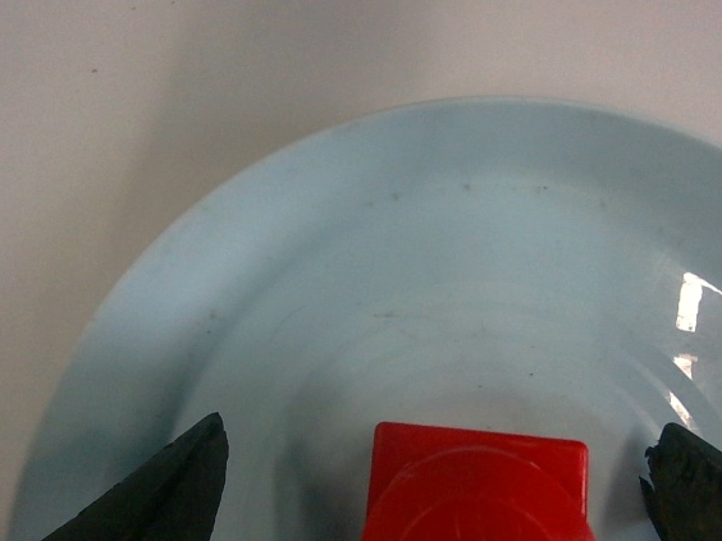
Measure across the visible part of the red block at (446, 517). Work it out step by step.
Actual span ≈ 3.1 cm
Opposite edges: (366, 517), (586, 517)
Span in pixels = 586 − 366 = 220 px
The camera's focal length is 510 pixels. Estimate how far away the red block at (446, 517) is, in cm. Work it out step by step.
Depth = focal length × actual span ÷ span in pixels = 510 × 3.1 ÷ 220 = 7.2 cm
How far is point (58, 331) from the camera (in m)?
0.123
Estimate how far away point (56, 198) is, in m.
0.133
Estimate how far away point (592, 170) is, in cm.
11.1
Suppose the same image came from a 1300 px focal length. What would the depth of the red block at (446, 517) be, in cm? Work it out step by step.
Depth = focal length × actual span ÷ span in pixels = 1300 × 3.1 ÷ 220 = 18.3 cm
